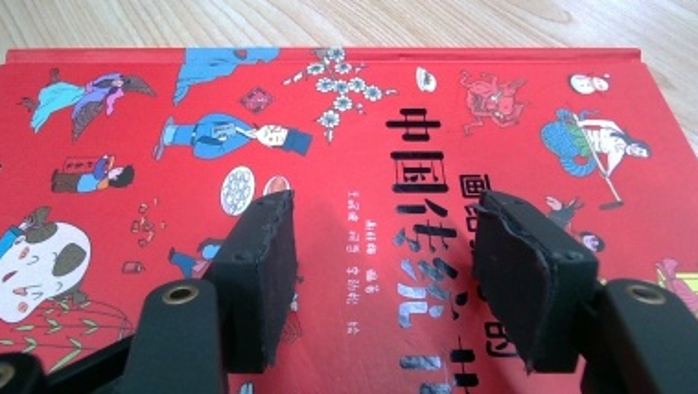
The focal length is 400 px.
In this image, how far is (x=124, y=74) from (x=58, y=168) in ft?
0.14

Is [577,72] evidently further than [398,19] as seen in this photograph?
No

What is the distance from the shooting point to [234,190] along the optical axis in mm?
122

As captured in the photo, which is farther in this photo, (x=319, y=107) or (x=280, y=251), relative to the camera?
(x=319, y=107)

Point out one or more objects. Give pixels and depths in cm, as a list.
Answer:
- red cover (332,116): 13.8 cm

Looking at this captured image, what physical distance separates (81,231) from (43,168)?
30 millimetres

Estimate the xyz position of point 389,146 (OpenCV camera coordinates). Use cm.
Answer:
(1.3, -1.6, 13.1)

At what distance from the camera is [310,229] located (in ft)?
0.38

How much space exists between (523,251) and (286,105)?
0.10 metres

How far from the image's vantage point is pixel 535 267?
2.69 inches

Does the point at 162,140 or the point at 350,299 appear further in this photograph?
the point at 162,140

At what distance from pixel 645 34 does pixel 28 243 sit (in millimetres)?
247

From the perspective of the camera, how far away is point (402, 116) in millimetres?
137

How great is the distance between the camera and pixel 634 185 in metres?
0.12

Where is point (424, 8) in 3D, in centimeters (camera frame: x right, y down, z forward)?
(3.5, -8.9, 18.7)

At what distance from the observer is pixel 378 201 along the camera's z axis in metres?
0.12

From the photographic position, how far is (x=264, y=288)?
67 mm

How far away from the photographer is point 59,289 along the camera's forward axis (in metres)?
0.11
